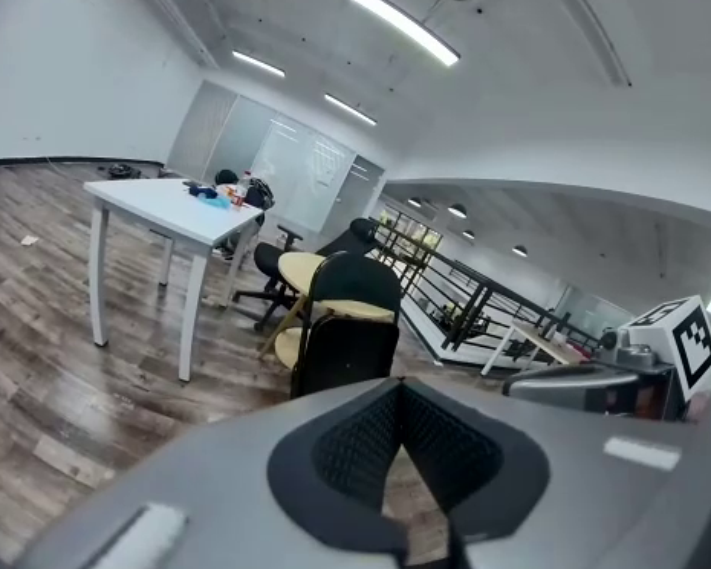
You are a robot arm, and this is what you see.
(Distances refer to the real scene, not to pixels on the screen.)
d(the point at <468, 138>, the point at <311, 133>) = 3.7 meters
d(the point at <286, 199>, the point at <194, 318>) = 5.2 meters
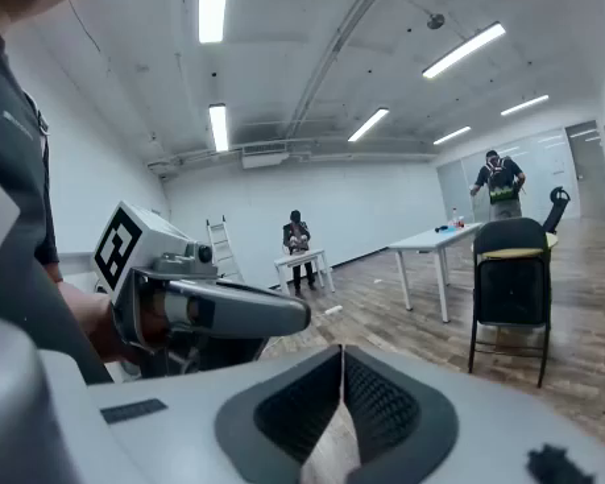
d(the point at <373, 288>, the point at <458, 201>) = 5.0 meters
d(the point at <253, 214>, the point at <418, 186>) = 5.0 meters
